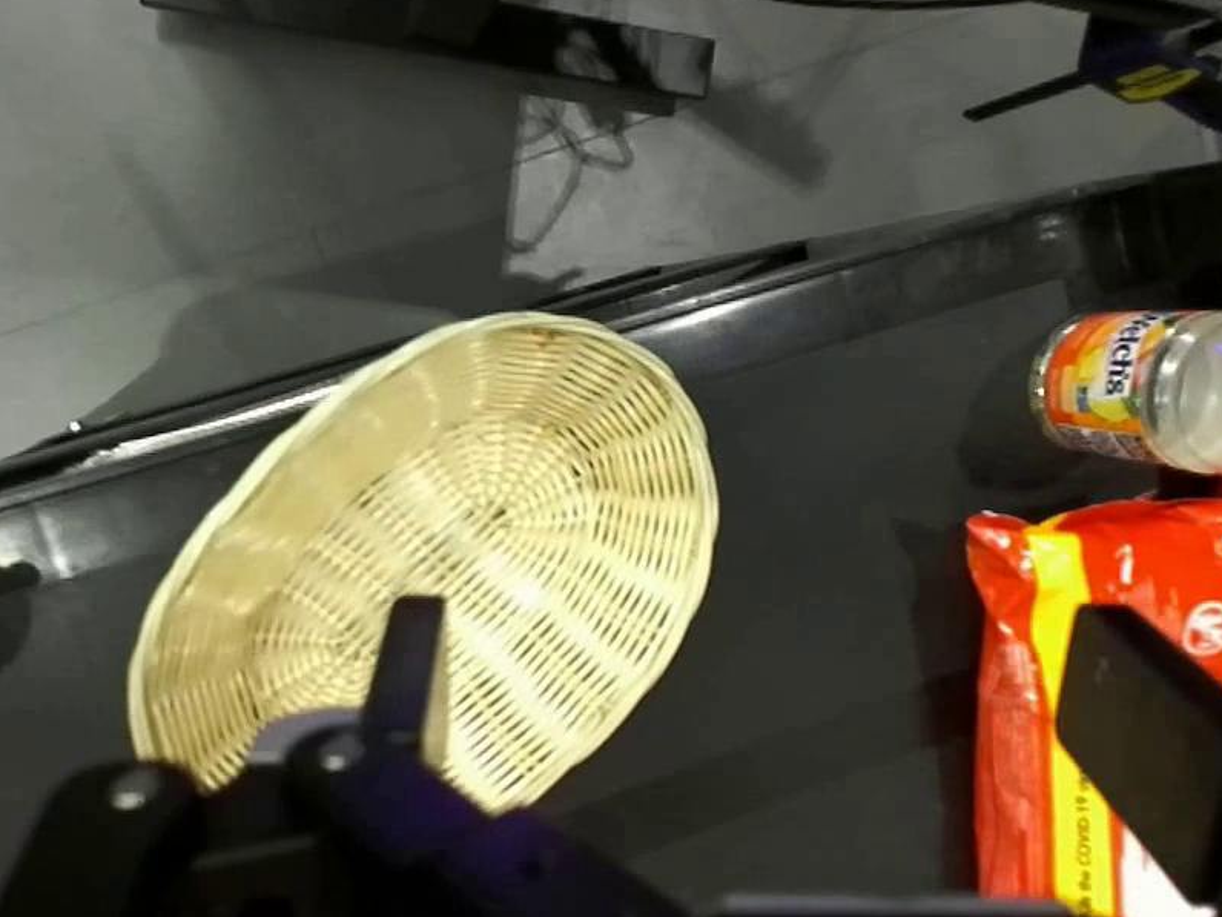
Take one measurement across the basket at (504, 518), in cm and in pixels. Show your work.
Real size ≈ 18.6 cm
Edge pixels: (194, 534), (708, 577)
Size in the image = √((708 − 194)² + (577 − 534)²) = 516 px
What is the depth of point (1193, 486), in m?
0.510
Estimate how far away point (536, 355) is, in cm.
42.3
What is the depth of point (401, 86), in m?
1.238
